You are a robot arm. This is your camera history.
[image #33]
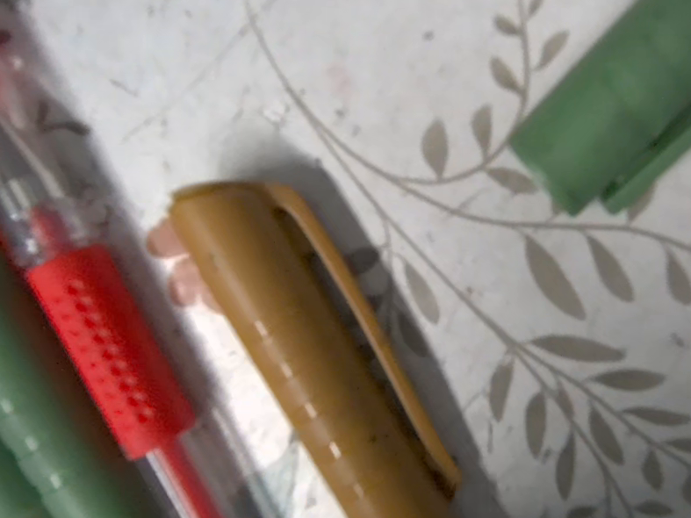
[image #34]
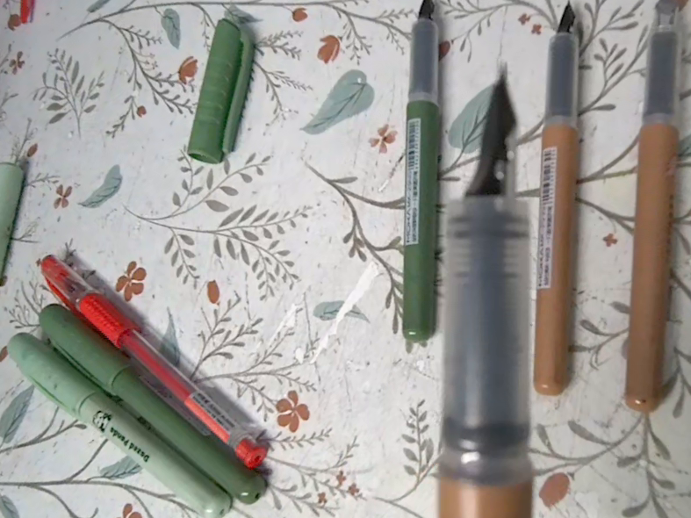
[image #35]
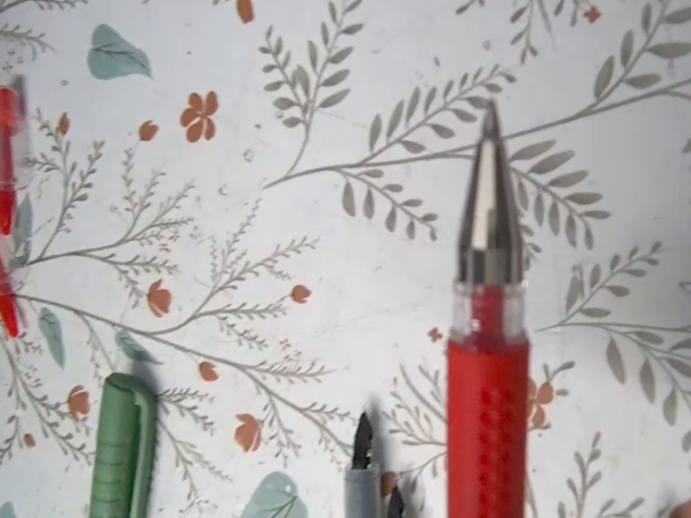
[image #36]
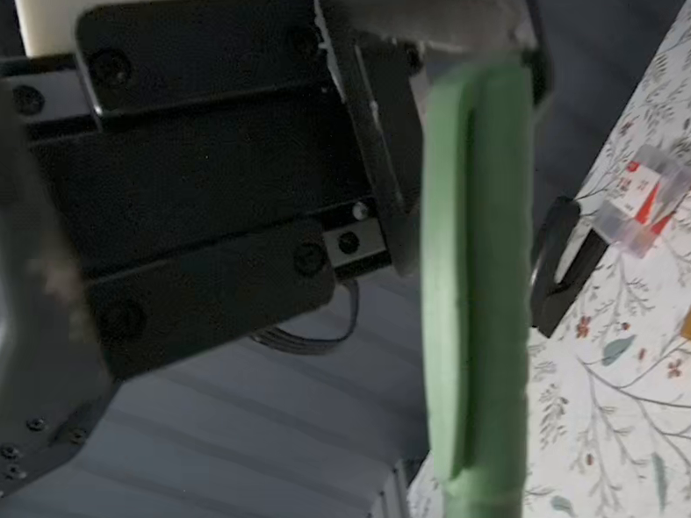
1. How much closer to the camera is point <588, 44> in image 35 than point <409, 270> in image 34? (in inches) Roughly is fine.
2 inches
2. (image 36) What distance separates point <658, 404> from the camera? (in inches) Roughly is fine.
about 12 inches
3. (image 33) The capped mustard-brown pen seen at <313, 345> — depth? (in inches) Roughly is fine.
about 3 inches
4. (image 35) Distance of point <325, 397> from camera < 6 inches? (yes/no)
no
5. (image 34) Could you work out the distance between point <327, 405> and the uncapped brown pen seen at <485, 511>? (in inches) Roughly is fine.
about 6 inches
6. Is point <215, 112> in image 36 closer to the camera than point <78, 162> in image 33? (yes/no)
no
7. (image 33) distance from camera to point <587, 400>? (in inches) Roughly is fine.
about 3 inches
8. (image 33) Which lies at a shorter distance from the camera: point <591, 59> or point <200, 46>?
point <591, 59>
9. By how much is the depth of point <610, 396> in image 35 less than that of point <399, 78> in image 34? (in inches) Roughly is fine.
4 inches
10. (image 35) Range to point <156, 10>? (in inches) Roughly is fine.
about 9 inches
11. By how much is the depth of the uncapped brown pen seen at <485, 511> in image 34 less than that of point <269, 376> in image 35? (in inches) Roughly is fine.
5 inches
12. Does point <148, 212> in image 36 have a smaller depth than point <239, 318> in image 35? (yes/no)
yes
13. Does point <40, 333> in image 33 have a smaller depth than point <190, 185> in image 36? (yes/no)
yes
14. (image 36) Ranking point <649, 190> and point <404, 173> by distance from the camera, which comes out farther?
point <649, 190>
